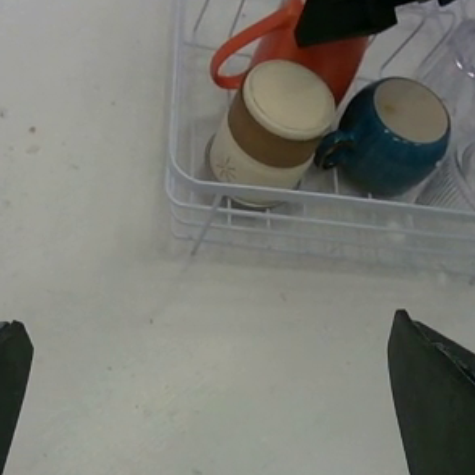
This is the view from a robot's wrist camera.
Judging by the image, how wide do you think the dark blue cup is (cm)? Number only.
8.0
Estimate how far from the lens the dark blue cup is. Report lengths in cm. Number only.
46.4
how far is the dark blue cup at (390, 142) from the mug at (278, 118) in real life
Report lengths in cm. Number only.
10.3
